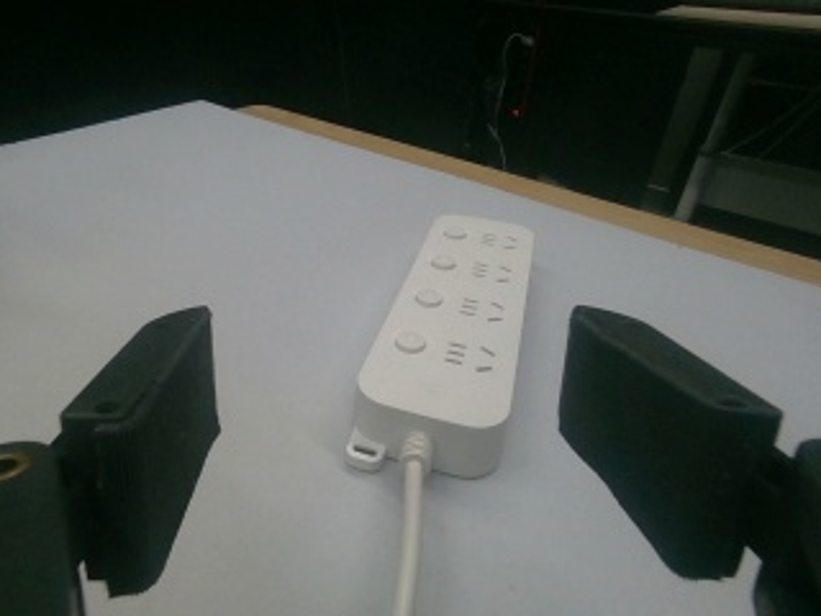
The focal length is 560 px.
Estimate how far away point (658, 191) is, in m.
1.861
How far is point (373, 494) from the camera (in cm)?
23.3
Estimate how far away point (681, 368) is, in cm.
7.7
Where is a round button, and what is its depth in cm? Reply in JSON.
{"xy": [409, 340], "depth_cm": 26.8}
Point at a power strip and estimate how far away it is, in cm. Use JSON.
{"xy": [437, 370], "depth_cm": 25.1}
